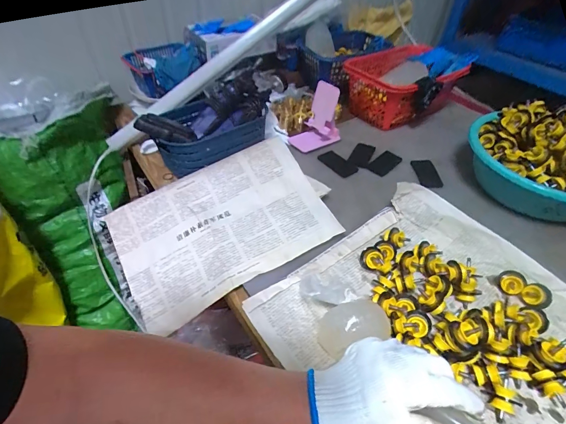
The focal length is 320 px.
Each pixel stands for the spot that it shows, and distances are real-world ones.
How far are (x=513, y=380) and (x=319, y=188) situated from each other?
0.361 m

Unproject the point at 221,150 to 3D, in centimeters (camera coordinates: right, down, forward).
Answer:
(-11.4, -11.3, 59.7)

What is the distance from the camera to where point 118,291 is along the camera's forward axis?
79.0cm

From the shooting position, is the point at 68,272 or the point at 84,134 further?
the point at 68,272

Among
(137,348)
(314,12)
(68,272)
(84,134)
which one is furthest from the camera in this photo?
(314,12)

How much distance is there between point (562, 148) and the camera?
0.503 metres

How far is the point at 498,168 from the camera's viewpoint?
1.762ft

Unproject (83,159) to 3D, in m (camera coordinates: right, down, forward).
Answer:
(-0.460, -0.121, 0.748)

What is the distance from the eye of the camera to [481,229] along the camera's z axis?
51.0 centimetres

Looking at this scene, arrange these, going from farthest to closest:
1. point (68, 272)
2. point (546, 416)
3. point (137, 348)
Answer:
point (68, 272) → point (546, 416) → point (137, 348)

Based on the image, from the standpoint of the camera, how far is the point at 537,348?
37.7cm

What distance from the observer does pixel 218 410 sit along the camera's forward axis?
0.296 meters

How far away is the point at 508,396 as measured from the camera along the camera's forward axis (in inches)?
13.36

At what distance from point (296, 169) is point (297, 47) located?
553mm

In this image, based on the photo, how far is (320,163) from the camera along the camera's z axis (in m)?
0.668

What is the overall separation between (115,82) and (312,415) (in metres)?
0.835

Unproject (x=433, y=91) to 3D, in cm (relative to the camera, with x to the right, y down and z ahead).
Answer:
(33.9, -27.0, 72.7)

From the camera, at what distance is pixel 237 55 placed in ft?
2.367

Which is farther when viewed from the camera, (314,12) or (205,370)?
(314,12)

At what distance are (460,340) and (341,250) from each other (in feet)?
0.639

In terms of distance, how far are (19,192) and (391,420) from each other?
72.9 centimetres

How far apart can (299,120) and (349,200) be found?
27.3cm
